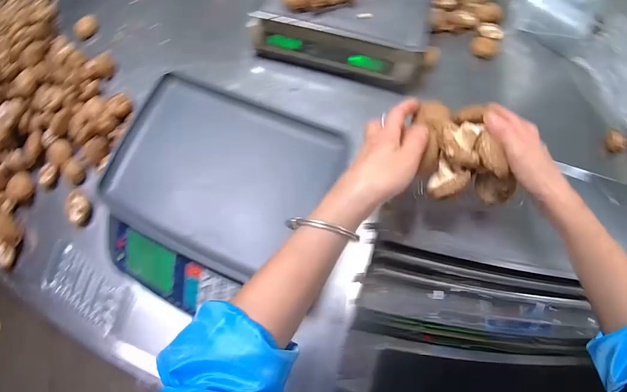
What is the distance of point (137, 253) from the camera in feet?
1.719

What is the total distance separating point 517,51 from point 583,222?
780 millimetres

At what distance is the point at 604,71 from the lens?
0.726m

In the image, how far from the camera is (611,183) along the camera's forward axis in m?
0.457

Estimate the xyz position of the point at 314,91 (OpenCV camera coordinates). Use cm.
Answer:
(-0.1, -20.6, 71.8)

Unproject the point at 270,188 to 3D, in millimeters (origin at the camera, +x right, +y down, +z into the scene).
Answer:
(-58, -10, 499)

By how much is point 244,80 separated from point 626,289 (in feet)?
2.432

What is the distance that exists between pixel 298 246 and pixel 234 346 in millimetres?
94

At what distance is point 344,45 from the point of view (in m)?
0.653

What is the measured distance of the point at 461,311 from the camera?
40.3 cm

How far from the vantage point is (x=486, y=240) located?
0.431m

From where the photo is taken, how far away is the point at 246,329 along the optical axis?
10.20 inches

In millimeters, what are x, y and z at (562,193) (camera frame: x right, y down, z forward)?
(233, 6, 292)

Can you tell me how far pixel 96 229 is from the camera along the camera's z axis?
0.600 meters

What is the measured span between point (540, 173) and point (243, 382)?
0.319 m

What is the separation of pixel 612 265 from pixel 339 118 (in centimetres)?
50.6

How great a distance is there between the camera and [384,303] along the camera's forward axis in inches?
16.17
